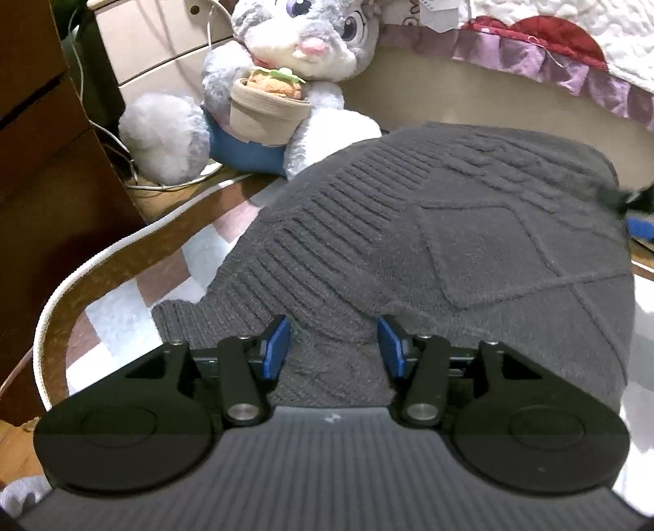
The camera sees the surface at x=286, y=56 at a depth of twenty-nine centimetres.
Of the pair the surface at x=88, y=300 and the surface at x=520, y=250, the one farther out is the surface at x=88, y=300.
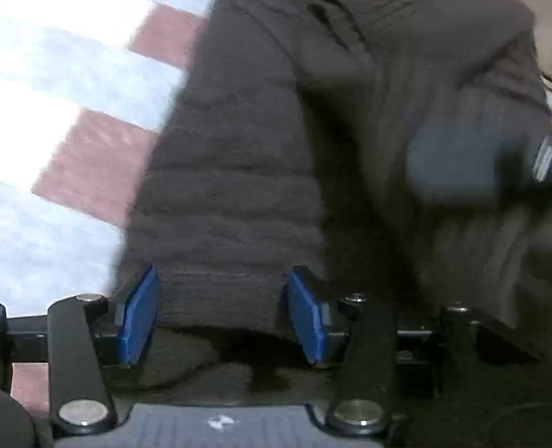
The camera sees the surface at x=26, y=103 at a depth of twenty-four centimetres.
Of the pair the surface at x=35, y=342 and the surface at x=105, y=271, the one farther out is the surface at x=105, y=271.
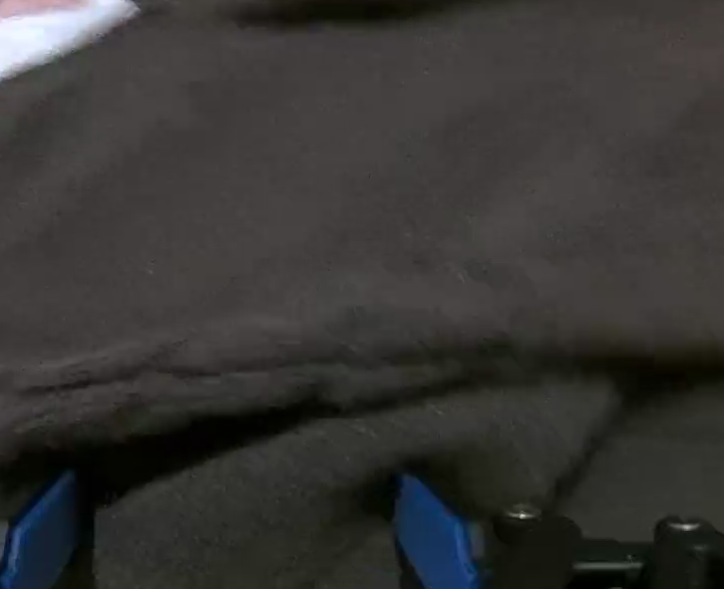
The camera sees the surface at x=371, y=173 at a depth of twenty-four centimetres.
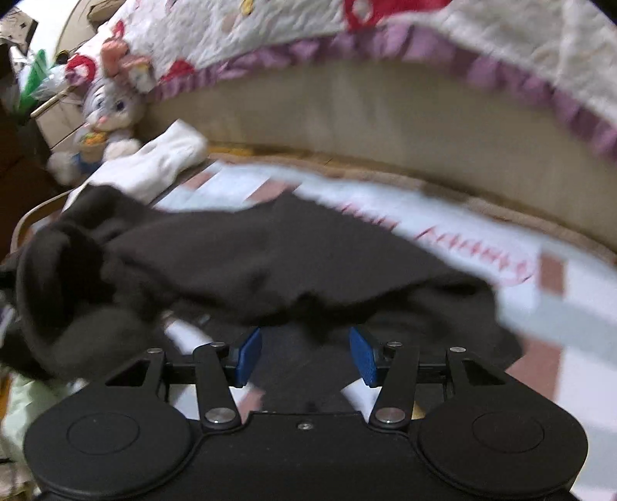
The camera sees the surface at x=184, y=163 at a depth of fifty-three centimetres.
